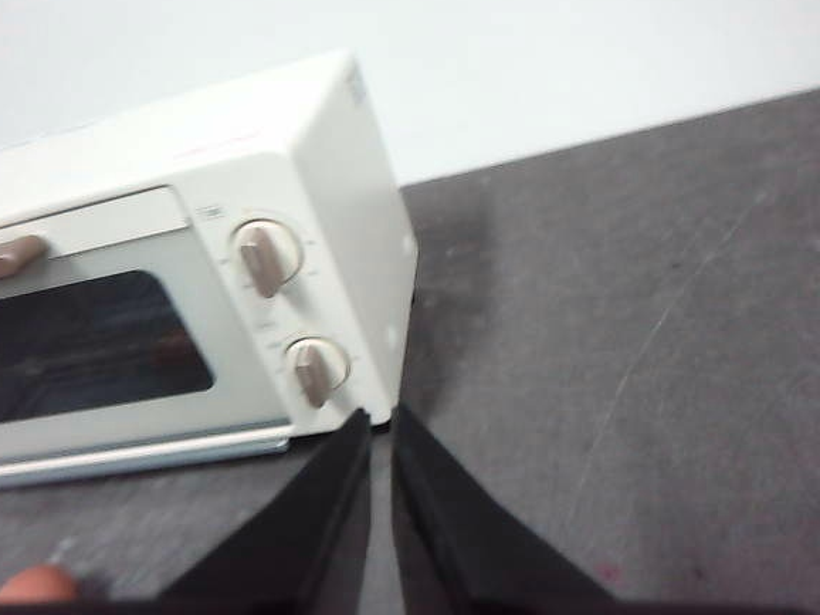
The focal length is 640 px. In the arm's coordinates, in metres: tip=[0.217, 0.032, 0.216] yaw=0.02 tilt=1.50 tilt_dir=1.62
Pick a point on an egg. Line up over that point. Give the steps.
Egg: pixel (39, 585)
Spot straight below the gripper: below the image
Gap right in the image ≈ -0.236 m
Gap up in the image ≈ 0.131 m
Image right, in the arm's axes = (cos(yaw), sin(yaw)) = (cos(0.02), sin(0.02)) = (1.000, 0.020)
Image up, in the arm's axes = (-sin(yaw), cos(yaw)) = (-0.020, 1.000)
Move = gap right × image right + gap up × image up = -0.236 × (1.000, 0.020) + 0.131 × (-0.020, 1.000) = (-0.239, 0.126) m
Target = tip + move = (0.217, 0.032) + (-0.239, 0.126) = (-0.022, 0.158) m
Length of the move = √((-0.239)² + 0.126²) = 0.270 m
Lined up before moving (within 0.02 m)? 0.270 ≥ 0.02, so no
